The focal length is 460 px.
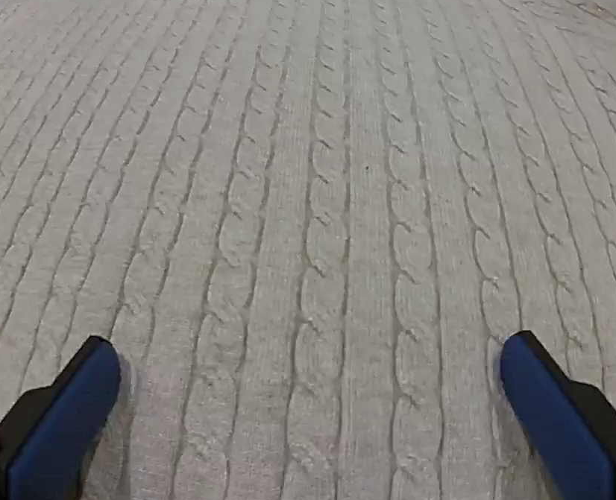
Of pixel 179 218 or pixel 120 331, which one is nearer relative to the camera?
pixel 120 331

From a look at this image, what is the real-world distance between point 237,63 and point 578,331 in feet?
0.58

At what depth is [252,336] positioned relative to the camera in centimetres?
12.2

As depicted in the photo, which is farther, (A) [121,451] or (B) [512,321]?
(B) [512,321]

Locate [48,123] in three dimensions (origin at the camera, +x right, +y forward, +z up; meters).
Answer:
(-0.115, 0.174, 0.054)

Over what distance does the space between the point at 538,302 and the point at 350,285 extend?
0.191ft

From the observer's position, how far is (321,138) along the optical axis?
0.550 feet

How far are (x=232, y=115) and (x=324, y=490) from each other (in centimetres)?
13.9

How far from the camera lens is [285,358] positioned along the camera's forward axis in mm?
119

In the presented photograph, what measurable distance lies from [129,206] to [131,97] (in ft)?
0.21

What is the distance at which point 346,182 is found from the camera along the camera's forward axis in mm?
155

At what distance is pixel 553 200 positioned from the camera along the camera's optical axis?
0.489 ft

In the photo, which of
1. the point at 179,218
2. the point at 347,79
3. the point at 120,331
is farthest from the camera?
the point at 347,79

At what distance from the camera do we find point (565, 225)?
14.2 centimetres

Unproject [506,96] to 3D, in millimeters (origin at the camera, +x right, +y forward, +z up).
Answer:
(91, 187, 69)

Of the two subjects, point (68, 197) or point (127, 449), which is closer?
point (127, 449)

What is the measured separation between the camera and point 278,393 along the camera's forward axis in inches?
4.46

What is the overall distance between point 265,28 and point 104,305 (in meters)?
0.17

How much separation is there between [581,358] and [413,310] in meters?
0.05

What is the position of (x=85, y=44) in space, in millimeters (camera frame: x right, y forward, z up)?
(-125, 215, 112)

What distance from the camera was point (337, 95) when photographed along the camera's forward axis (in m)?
0.18

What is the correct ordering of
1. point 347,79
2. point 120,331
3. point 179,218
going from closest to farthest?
point 120,331
point 179,218
point 347,79

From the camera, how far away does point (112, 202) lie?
0.489 ft
